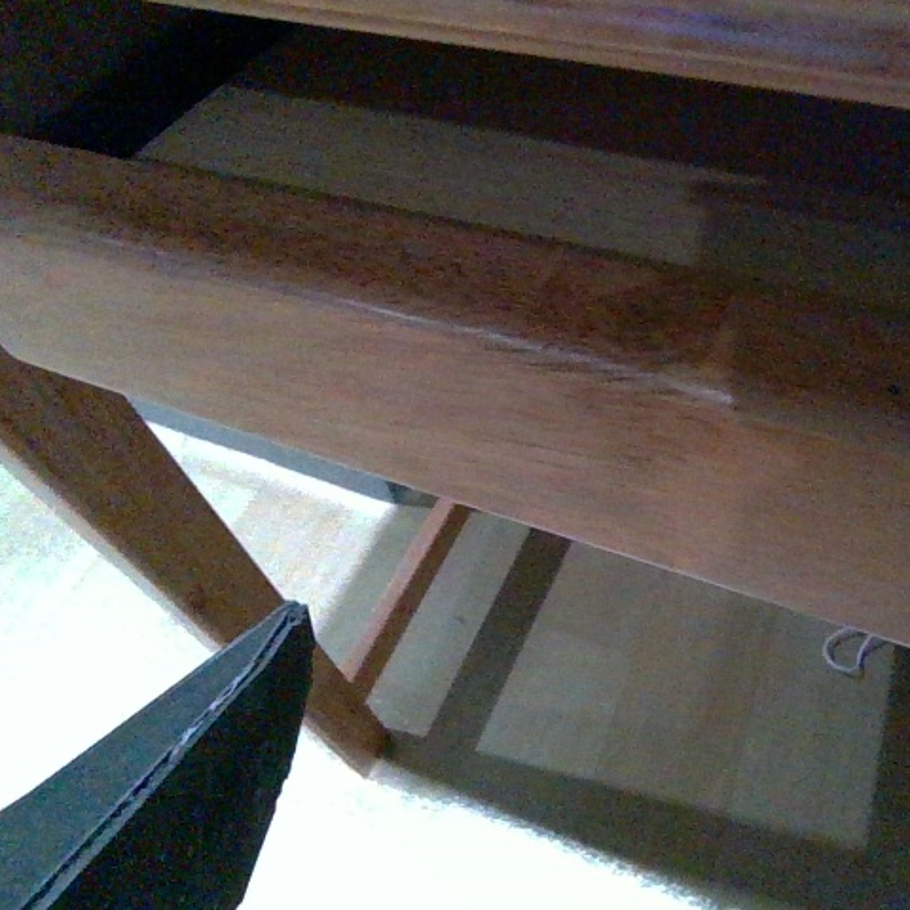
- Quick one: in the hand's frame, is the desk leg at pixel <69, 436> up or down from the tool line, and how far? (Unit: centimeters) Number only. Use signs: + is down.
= 7.4
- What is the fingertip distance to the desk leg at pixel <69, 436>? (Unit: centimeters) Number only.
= 29.6
